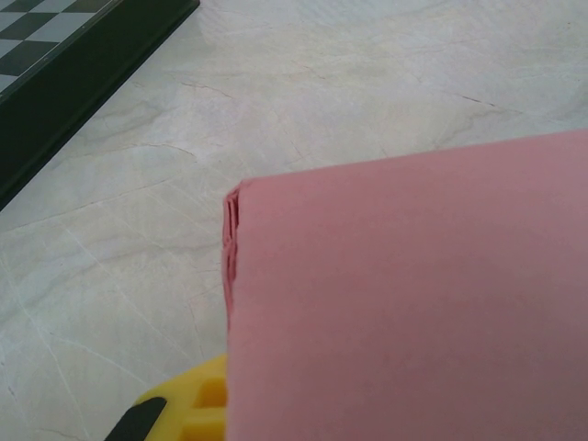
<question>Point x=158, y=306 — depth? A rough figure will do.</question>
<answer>0.16m.</answer>
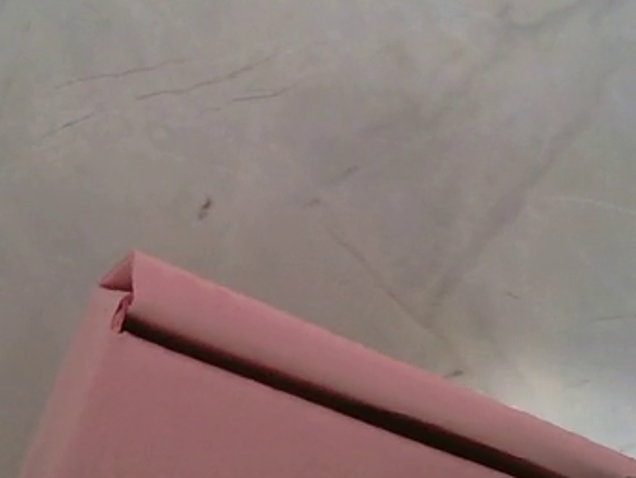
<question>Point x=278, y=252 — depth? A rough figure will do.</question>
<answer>0.15m.</answer>
